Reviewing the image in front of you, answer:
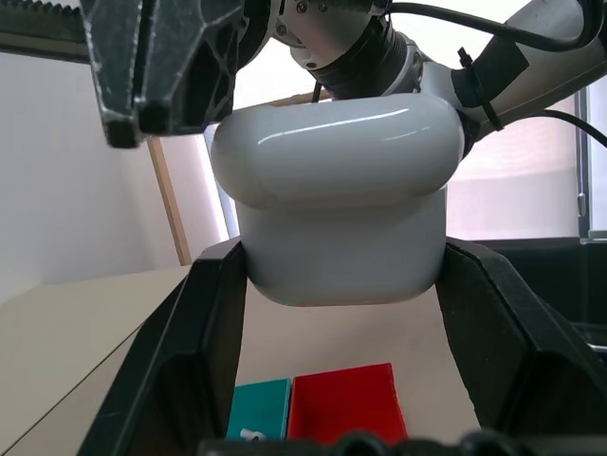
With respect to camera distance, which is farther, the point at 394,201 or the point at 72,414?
the point at 72,414

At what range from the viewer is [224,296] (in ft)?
0.24

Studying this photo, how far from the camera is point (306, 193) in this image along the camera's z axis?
0.07 m

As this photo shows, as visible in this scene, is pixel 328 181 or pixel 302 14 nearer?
pixel 328 181

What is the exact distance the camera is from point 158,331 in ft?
0.21

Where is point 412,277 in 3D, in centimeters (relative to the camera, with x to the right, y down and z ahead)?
(2.5, 1.1, 8.7)

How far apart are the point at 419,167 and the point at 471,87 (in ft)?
0.79

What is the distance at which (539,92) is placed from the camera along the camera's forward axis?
25.3cm

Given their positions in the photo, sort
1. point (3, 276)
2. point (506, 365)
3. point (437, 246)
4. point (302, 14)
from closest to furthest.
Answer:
1. point (506, 365)
2. point (437, 246)
3. point (302, 14)
4. point (3, 276)

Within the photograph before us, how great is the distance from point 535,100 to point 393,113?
247mm

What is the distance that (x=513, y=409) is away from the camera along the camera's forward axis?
2.52 inches

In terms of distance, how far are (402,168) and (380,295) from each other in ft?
0.11

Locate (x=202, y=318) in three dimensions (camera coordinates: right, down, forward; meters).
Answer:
(-0.018, 0.015, 0.064)

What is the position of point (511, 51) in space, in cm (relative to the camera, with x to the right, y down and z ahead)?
(13.8, -12.0, 24.8)

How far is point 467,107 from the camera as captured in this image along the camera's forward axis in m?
0.27

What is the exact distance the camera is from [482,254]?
0.08 meters

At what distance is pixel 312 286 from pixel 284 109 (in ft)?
0.14

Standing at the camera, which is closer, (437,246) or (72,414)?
(437,246)

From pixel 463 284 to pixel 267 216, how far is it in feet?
0.15

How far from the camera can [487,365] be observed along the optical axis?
0.07 metres

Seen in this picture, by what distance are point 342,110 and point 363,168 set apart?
0.039 ft

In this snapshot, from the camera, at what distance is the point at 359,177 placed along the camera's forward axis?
72mm

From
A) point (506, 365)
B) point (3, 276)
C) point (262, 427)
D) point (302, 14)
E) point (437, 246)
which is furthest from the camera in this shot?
point (3, 276)
